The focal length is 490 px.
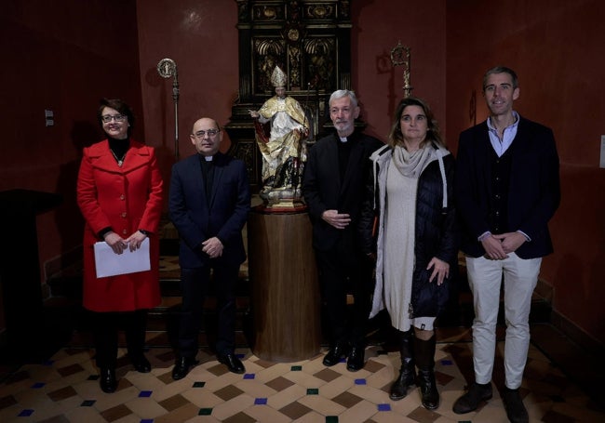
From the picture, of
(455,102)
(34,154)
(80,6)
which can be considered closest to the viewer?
(34,154)

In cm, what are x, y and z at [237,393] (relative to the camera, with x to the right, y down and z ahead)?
(-38, 107, 285)

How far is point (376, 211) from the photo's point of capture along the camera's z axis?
8.83 ft

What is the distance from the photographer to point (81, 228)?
15.6ft

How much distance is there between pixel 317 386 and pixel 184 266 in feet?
3.53

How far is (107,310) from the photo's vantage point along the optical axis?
2.85m

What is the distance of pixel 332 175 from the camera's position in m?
2.96

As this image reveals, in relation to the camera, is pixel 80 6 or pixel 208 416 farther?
pixel 80 6

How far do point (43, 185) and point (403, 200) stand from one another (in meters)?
3.09

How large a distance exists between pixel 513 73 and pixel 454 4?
4124 millimetres

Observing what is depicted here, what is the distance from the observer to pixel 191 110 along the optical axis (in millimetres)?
6457

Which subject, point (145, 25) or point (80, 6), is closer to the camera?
point (80, 6)

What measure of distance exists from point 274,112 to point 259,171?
295 cm

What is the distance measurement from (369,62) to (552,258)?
3.68 m

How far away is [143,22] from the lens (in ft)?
20.6

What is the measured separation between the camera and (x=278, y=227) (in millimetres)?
3125

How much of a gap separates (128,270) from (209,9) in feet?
14.9

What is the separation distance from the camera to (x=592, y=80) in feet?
10.2

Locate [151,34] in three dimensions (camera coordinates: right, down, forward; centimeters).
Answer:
(-196, -229, 631)

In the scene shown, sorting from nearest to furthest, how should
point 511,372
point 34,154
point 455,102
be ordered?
point 511,372
point 34,154
point 455,102

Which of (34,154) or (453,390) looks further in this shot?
(34,154)

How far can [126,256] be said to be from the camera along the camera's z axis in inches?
111

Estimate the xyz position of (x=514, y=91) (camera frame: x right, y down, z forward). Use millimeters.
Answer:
(1014, -575, 2332)
